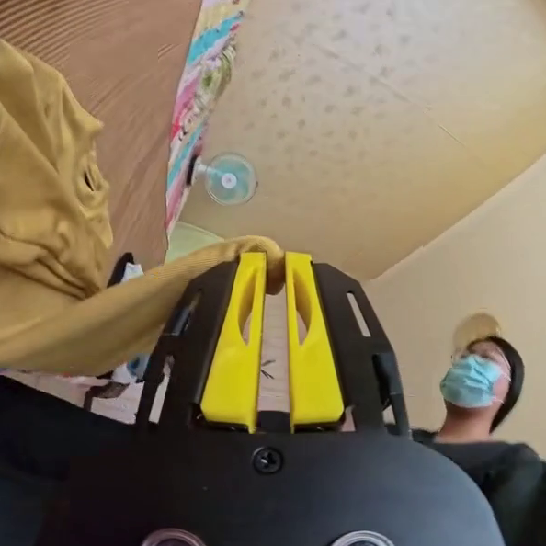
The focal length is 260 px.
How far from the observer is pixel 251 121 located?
2192 millimetres

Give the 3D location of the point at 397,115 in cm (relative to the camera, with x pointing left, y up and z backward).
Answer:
(-112.0, 140.8, -190.2)

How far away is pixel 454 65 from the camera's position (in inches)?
53.18

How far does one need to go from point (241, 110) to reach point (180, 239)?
1.987m

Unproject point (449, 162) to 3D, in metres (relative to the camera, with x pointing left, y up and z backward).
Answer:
(-1.858, 1.151, -2.196)

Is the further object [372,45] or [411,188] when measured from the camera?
[411,188]

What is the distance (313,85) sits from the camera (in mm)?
1803

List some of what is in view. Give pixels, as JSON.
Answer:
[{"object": "yellow long sleeve", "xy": [17, 214]}]

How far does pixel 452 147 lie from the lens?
2037 millimetres

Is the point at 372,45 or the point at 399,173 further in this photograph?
the point at 399,173

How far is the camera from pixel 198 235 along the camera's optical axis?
3621 millimetres

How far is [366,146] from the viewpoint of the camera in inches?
89.06

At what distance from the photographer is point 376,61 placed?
1.519 metres

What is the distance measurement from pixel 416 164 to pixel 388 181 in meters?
0.379

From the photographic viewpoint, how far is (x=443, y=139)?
78.41 inches

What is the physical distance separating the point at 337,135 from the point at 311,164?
451mm

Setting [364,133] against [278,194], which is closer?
[364,133]

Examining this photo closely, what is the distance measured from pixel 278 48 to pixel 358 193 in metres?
1.792
